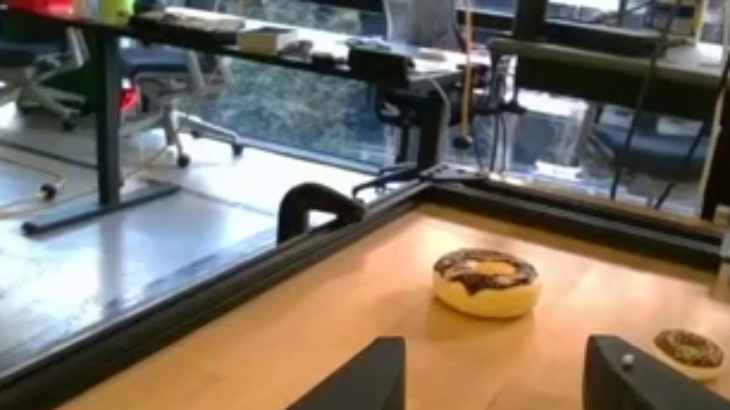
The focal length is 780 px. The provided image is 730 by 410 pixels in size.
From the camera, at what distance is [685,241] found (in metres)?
0.729

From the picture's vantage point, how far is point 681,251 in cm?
71.7

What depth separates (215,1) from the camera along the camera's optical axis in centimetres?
342.5

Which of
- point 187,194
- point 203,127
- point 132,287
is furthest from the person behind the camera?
point 203,127

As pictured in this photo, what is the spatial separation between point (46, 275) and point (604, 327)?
2248 mm

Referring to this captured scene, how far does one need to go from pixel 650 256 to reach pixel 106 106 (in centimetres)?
241.0

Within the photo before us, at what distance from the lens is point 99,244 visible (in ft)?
9.045

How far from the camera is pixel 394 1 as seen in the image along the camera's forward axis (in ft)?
10.331

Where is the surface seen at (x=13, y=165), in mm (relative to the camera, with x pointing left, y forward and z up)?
(1520, 3458, 167)

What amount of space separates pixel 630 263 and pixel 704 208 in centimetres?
36.3

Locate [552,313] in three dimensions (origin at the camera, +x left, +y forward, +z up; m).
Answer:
(-0.145, 0.588, -0.084)

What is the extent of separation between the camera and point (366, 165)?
3623mm

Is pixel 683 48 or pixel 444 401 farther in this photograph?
pixel 683 48

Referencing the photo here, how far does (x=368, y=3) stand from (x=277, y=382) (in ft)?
10.044

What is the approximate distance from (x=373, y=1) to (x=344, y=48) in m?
1.373

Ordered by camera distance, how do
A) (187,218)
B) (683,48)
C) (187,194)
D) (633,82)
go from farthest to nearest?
(187,194)
(187,218)
(683,48)
(633,82)

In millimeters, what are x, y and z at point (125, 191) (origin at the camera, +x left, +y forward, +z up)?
(998, 3314, 51)

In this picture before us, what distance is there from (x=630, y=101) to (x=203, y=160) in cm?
301.4

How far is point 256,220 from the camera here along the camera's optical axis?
3133mm

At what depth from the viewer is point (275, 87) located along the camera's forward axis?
371.4cm

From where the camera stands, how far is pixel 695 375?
50.3 centimetres

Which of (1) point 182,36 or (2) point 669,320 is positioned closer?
(2) point 669,320

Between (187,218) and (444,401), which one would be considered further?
(187,218)
